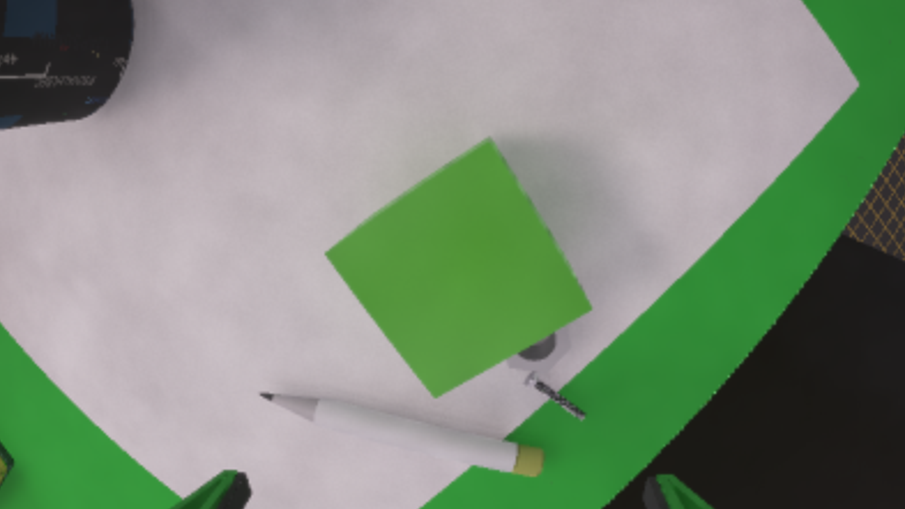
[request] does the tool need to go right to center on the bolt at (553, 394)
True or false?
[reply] True.
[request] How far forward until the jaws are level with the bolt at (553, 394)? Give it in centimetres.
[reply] 5.9 centimetres along the approach axis.
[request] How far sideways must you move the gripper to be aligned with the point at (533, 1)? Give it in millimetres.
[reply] For the point at (533, 1): 22 millimetres right.
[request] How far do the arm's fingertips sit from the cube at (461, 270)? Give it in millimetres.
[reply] Close to 45 millimetres.
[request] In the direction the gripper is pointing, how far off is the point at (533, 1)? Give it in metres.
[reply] 0.062 metres or so.
